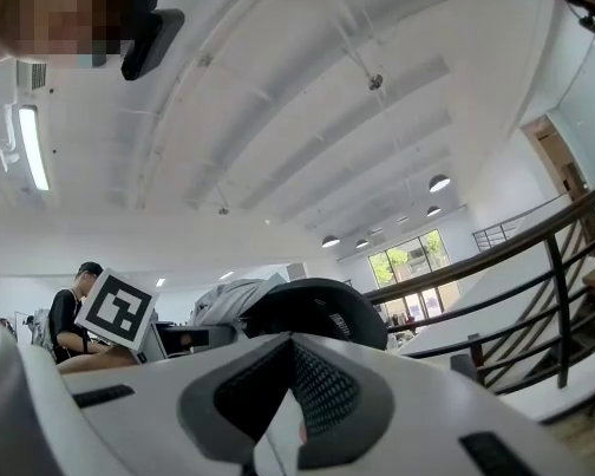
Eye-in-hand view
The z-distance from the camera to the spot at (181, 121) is 1.92 meters.
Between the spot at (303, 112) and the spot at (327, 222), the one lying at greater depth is the spot at (327, 222).
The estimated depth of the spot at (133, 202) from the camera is 2.68 meters.
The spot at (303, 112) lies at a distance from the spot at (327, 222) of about 3.69 meters.
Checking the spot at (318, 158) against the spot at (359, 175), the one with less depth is the spot at (318, 158).
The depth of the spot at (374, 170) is 4.06 meters.
